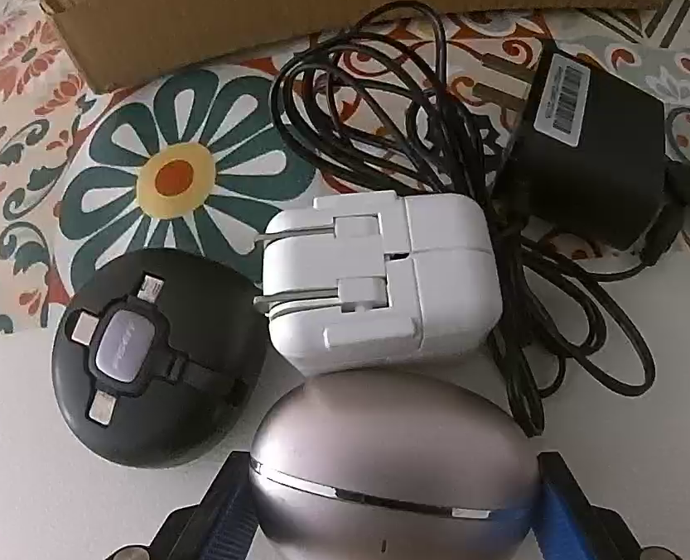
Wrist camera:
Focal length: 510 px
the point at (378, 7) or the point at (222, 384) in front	the point at (222, 384)
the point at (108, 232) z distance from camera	6 inches
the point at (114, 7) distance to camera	5 inches
